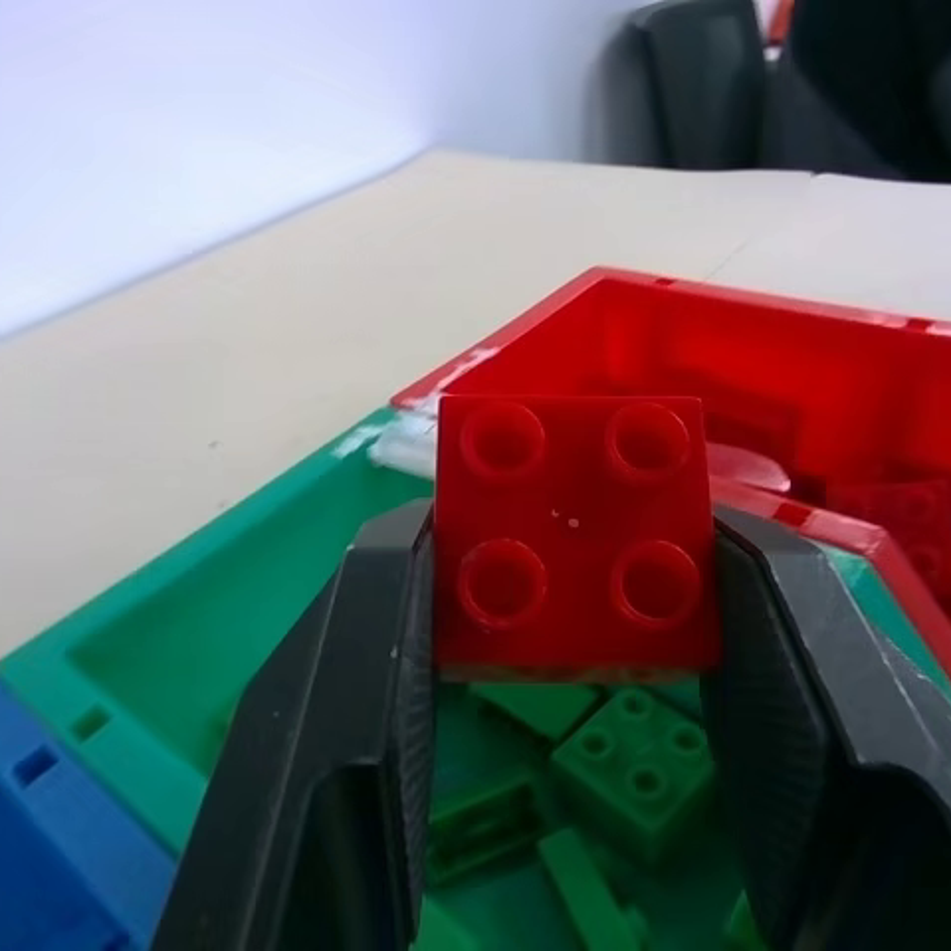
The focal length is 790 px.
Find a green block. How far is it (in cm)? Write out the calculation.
Position in the image: (638, 771)
Edges: (583, 726), (694, 815)
Size in the image = √((694 - 583)² + (815 - 726)²) = 142 px
Real size ≈ 3.3 cm
Distance from the camera = focal length · real size / size in the image = 790 · 3.3 / 142 = 18.4 cm
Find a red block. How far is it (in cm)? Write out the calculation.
Position in the image: (573, 506)
Edges: (434, 537), (712, 537)
Size in the image = 712 - 434 = 278 px
Real size ≈ 3.1 cm
Distance from the camera = focal length · real size / size in the image = 790 · 3.1 / 278 = 8.8 cm
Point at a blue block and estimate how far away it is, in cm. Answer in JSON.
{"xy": [58, 850], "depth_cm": 13.1}
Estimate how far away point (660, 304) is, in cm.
28.0
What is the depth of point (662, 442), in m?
0.091
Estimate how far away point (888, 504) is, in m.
0.236
